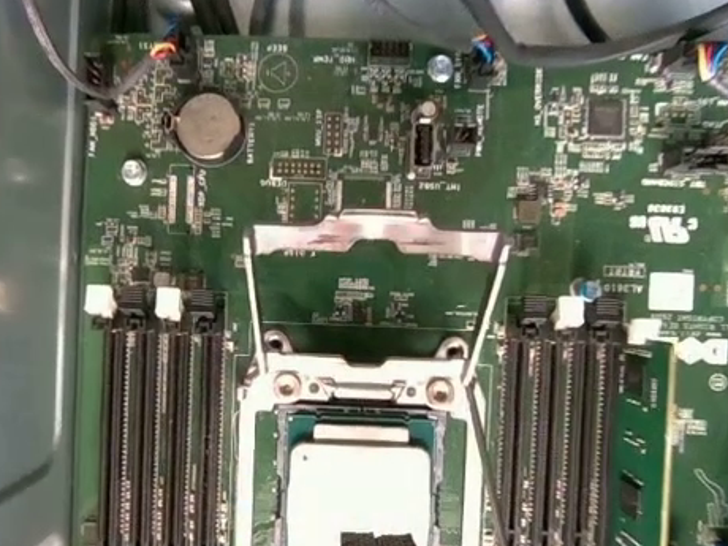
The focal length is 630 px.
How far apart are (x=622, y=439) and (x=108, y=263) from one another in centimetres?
16.6

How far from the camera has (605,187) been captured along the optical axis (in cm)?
19.9

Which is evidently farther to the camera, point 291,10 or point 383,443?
point 291,10

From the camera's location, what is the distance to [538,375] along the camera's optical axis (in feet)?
0.63

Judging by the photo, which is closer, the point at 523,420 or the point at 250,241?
the point at 250,241

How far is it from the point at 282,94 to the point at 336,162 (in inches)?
1.08

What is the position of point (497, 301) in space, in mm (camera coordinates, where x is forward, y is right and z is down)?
(196, 41, 9)

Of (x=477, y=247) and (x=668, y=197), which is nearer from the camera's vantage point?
(x=477, y=247)

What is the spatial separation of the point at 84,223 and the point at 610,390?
0.559 feet

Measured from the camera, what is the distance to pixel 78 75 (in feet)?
0.62

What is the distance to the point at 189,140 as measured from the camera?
190 mm

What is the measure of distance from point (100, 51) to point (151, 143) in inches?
1.32

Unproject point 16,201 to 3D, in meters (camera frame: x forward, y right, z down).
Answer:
(0.161, -0.092, -0.019)

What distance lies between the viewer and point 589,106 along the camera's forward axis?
7.83 inches

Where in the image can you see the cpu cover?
(375,231)

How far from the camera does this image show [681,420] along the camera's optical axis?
0.20 meters

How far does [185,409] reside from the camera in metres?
0.19

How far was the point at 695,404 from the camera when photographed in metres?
0.20
